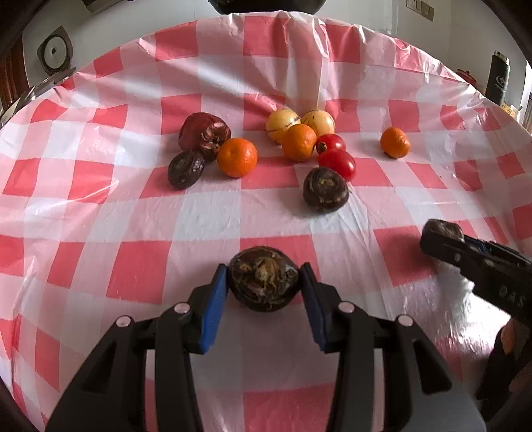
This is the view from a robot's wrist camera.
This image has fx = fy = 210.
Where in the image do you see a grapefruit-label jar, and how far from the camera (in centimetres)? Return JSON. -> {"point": null, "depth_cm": null}
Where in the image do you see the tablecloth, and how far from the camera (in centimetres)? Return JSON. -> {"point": [132, 216], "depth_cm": 17}
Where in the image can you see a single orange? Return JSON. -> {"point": [395, 142]}
